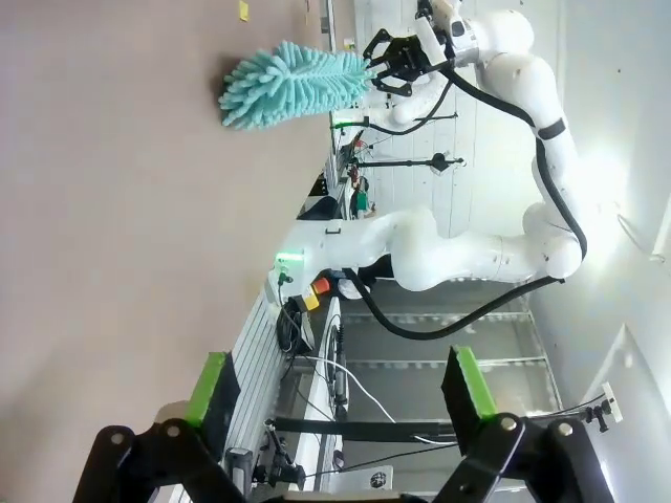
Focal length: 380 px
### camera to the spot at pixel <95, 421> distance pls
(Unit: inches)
roughly 6.8 in

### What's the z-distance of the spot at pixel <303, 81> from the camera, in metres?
roughly 0.369 m

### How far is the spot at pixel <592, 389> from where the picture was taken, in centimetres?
roughly 222.6 cm

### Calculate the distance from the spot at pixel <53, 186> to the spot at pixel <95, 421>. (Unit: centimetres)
roughly 13.2 cm

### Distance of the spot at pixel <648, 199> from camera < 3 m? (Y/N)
Y

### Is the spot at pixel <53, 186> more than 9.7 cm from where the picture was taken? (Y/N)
Y

